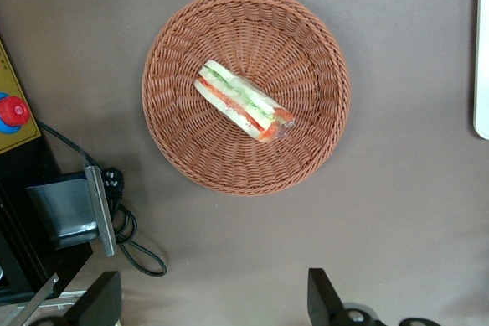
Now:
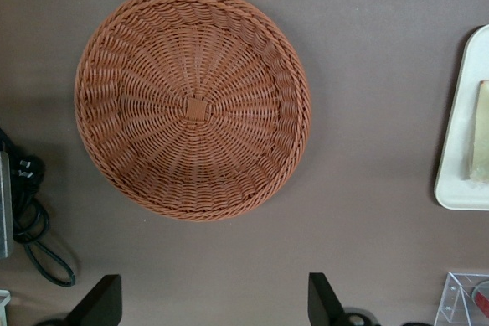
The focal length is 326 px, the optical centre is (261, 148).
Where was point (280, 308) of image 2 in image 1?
[349, 262]
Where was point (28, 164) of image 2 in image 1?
[111, 175]
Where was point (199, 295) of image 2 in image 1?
[275, 263]
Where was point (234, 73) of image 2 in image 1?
[272, 57]
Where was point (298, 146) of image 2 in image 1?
[343, 108]
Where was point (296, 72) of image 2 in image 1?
[329, 43]
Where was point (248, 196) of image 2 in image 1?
[305, 163]
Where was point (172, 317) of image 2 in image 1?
[255, 287]
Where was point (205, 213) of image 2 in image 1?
[271, 185]
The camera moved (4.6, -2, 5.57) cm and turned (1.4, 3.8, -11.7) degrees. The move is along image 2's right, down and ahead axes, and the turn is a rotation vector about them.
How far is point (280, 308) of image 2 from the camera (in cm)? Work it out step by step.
Same point in image 1: (349, 262)
Lens distortion: small
With the camera's turn undone = (349, 262) rotated by (-1.4, -3.8, 11.7) degrees = (302, 283)
Parallax in y = 283 - 308 = -25 px
Pixels from centre = 283 - 148 = 135 px
Depth = (focal length × move down - pixels from centre × move ahead) / parallax = (326 × (-2) - 135 × 5.57) / (-25) = (-652 - 751.95) / (-25) = -1403.95 / (-25) = 56.2 cm
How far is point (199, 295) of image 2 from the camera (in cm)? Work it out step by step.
Same point in image 1: (275, 263)
Lens distortion: small
With the camera's turn undone = (275, 263) rotated by (-1.4, -3.8, 11.7) degrees = (229, 270)
Parallax in x = 229 - 199 = 30 px
Pixels from centre = 229 - 261 = -32 px
Depth = (focal length × move right - pixels from centre × move ahead) / parallax = (326 × 4.6 - (-32) × 5.57) / 30 = (1499.6 - (-178.24)) / 30 = 1677.84 / 30 = 55.9 cm
